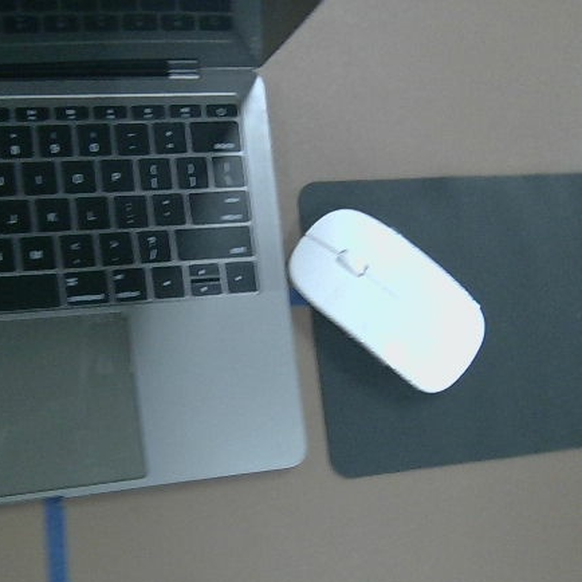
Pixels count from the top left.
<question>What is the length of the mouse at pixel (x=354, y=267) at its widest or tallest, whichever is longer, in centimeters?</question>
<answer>11.2</answer>
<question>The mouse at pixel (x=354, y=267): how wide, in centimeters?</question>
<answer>5.8</answer>
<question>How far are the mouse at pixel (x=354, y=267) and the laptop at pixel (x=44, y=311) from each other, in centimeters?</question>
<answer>16.0</answer>
